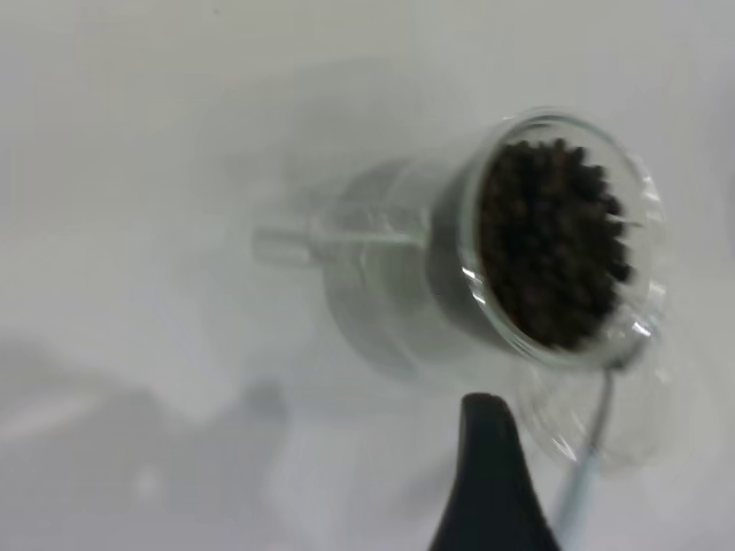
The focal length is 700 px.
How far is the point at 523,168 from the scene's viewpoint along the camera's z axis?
0.24 m

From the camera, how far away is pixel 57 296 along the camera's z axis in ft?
0.77

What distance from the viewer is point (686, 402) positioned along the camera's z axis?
370 millimetres

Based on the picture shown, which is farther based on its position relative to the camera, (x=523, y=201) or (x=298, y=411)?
(x=298, y=411)

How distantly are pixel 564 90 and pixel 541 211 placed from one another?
147 millimetres

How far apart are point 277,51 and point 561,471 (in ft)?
0.73

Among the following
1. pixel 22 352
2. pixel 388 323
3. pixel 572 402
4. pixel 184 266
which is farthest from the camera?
pixel 572 402

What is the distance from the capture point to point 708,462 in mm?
372

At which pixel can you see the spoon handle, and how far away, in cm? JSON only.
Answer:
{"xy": [574, 495], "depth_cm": 32.9}

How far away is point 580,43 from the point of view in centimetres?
36.8

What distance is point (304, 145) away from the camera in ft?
0.93

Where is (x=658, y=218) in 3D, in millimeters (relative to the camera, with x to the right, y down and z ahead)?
(151, -35, 379)

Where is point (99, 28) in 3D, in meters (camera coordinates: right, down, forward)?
(-0.098, -0.091, 0.252)

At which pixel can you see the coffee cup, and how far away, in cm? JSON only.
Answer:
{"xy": [551, 241], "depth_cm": 23.8}

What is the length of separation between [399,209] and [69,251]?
12.9cm

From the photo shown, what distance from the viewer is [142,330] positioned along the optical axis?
0.811 feet

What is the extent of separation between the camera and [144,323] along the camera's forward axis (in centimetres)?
24.8

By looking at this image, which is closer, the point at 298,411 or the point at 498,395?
the point at 298,411

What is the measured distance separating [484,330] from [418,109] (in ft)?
0.39
